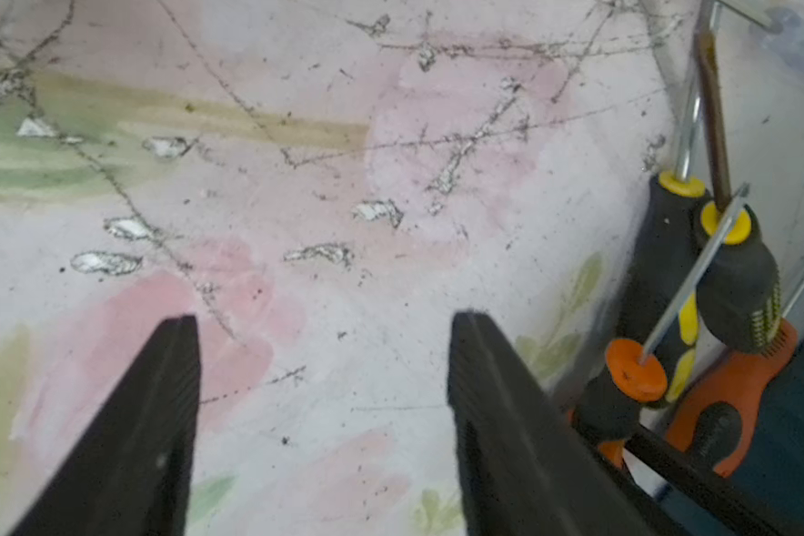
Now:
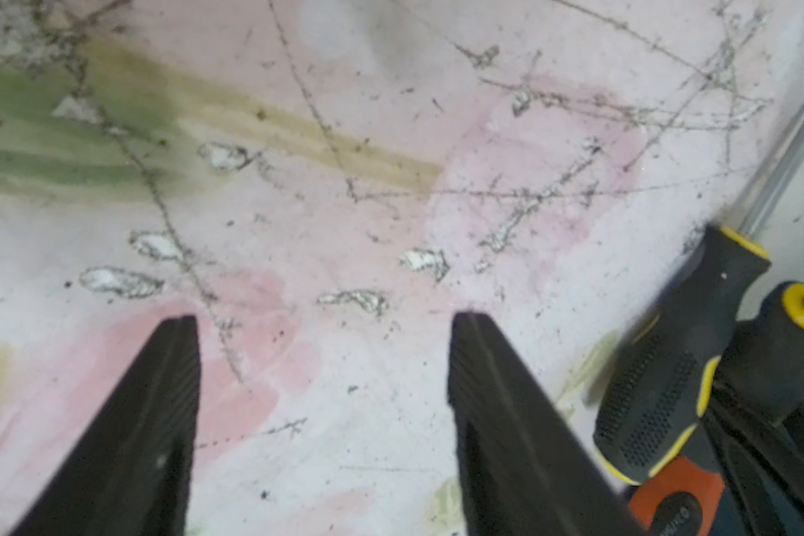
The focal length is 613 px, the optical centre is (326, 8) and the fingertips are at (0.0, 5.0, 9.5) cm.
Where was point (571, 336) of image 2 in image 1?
[551, 263]
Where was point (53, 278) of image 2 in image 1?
[49, 266]
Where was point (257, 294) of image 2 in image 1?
[228, 259]
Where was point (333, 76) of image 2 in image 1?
[243, 66]
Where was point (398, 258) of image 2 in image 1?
[351, 212]
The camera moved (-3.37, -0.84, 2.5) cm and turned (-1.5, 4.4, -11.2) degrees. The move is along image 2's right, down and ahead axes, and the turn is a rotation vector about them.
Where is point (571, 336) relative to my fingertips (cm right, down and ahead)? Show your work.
Match in image 1: (551, 263)
Lens distortion: small
Without the rotation = (551, 263) rotated by (1.5, -4.4, 11.2) degrees = (447, 272)
Shift in x = 447 - 571 = -124 px
Pixels from centre = 447 - 326 = 121 px
Depth = (focal length * move right - pixels from centre * move ahead) / shift = (613 * (-3.37) - 121 * 2.5) / (-124) = (-2065.81 - 302.5) / (-124) = -2368.31 / (-124) = 19.1 cm
Right of the camera ~ 7.7 cm
Down from the camera ~ 9.6 cm
From the fingertips = (right, down, depth) - fingertips = (7.7, 9.6, 19.1) - (0.0, 5.0, 9.5) = (7.7, 4.6, 9.6) cm
Would the fingertips close on that exact spot? no
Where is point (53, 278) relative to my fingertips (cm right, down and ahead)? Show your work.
Match in image 1: (49, 266)
Lens distortion: small
Without the rotation = (49, 266) rotated by (1.5, -4.4, 11.2) degrees = (-52, 193)
Shift in x = -52 - 53 = -105 px
Pixels from centre = -52 - 326 = -378 px
Depth = (focal length * move right - pixels from centre * move ahead) / shift = (613 * (-3.37) - (-378) * 2.5) / (-105) = (-2065.81 - (-945)) / (-105) = -1120.81 / (-105) = 10.7 cm
Right of the camera ~ -4.8 cm
Down from the camera ~ 4.4 cm
From the fingertips = (right, down, depth) - fingertips = (-4.8, 4.4, 10.7) - (0.0, 5.0, 9.5) = (-4.8, -0.6, 1.2) cm
Would the fingertips close on that exact spot? maybe
